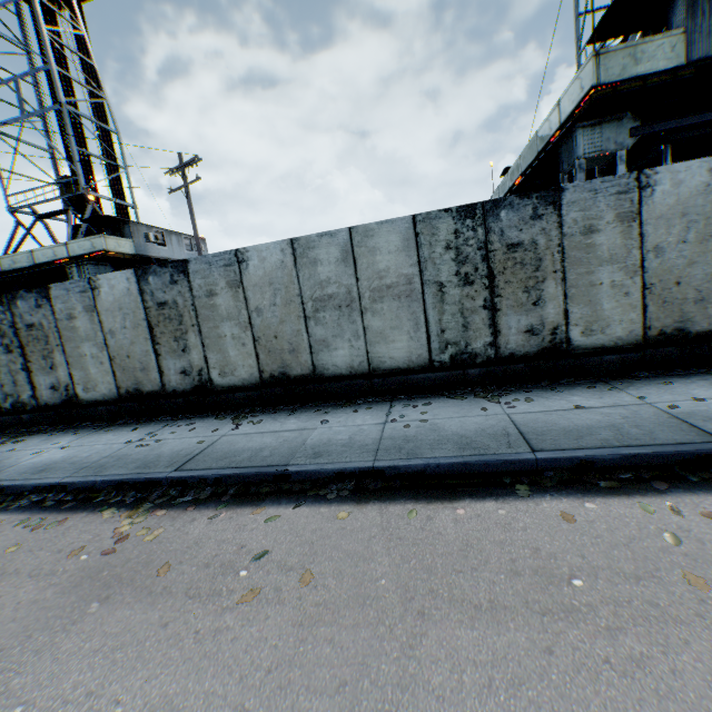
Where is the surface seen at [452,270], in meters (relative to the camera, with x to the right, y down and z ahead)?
(1.80, -1.59, 6.64)

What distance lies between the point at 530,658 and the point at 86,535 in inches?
182

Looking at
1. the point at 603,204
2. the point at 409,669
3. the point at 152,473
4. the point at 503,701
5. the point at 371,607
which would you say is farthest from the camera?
the point at 603,204

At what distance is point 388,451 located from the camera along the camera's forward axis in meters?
4.72

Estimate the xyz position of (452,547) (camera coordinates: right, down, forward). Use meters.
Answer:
(0.83, 1.65, 3.07)

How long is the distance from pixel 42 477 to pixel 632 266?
10283mm

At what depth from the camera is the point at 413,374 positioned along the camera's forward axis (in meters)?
7.07

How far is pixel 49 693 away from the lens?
90.7 inches

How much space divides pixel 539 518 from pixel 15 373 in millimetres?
11805

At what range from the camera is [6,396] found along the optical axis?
916 centimetres

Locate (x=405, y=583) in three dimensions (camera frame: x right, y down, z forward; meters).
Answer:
(0.38, 1.77, 2.76)

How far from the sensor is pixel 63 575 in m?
3.46

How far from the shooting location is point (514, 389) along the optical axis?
654 centimetres

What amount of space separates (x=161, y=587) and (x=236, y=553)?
0.64m

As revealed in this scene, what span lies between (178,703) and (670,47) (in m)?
13.9

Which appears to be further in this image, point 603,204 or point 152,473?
point 603,204

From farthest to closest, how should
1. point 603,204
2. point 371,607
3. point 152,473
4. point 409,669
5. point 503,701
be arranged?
point 603,204
point 152,473
point 371,607
point 409,669
point 503,701

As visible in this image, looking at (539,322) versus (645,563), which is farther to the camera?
(539,322)

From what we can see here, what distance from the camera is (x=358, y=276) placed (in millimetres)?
6980

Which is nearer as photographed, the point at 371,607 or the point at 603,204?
the point at 371,607

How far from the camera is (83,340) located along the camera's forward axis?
27.7ft

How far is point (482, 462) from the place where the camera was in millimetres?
4117

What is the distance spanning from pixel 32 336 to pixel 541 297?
1147 cm
